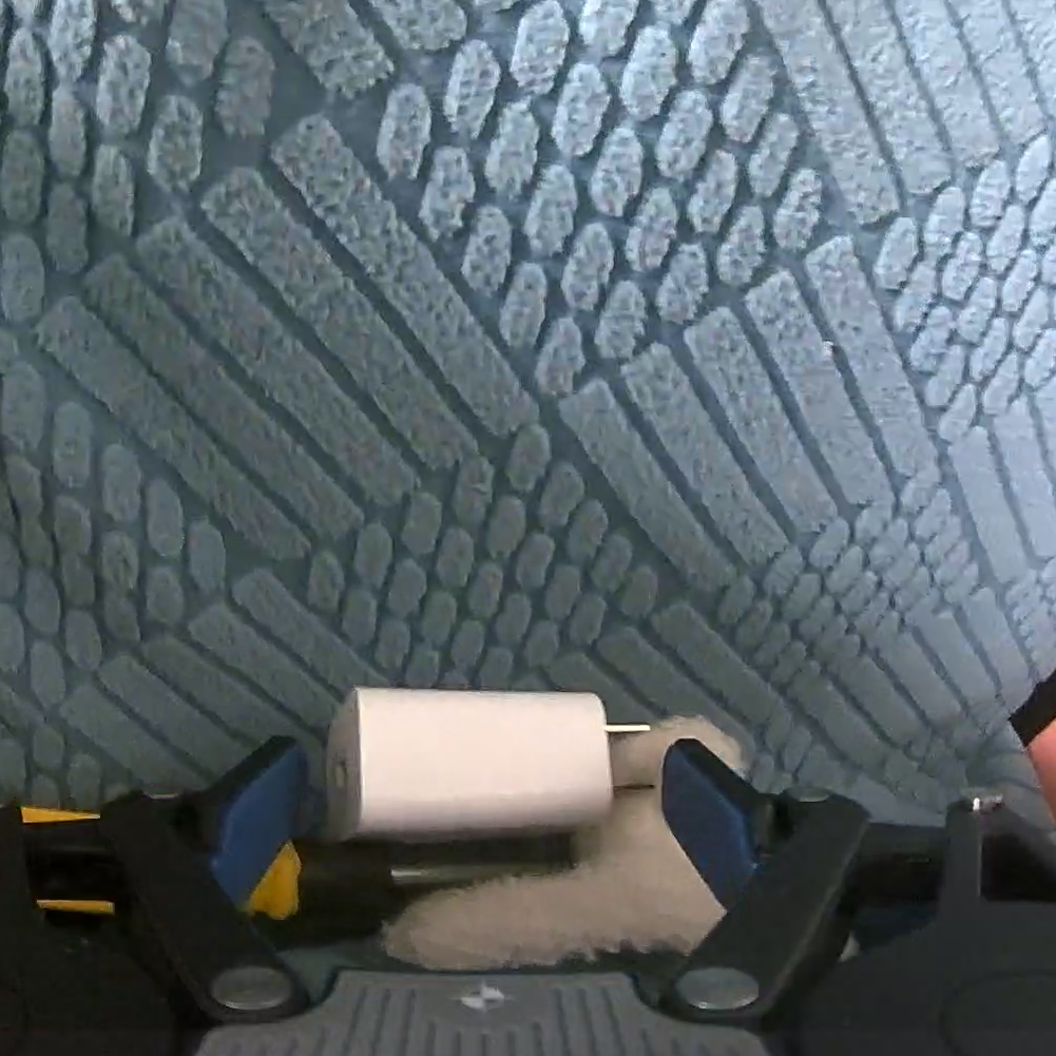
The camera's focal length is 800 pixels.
(1) teleop here, will the white charger plug fit between the pads at 52 millimetres open?
Solution: yes
(2) wondering how long the white charger plug is
Roughly is fine. Answer in a sentence.
Solution: The length of the white charger plug is about 55 millimetres.
(3) Say which is nearer to the lens: the blue textured mat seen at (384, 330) or the white fluffy cloth. Answer in a sentence.
Solution: The nearer to the camera, of the blue textured mat and the white fluffy cloth, is the blue textured mat.
